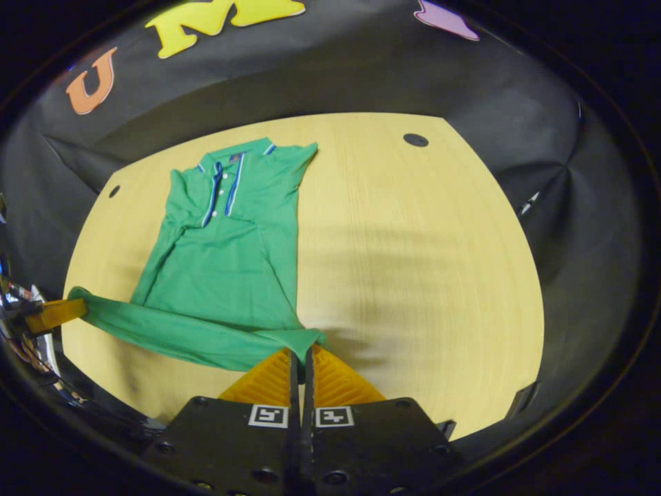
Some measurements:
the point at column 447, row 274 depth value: 21.7 centimeters
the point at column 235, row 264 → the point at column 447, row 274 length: 23.1 centimeters
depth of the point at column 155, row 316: 18.5 centimeters
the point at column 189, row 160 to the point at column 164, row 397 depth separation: 20.5 centimeters
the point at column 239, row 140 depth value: 36.9 centimeters
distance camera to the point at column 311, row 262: 23.1 centimeters
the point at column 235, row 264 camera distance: 23.4 centimeters
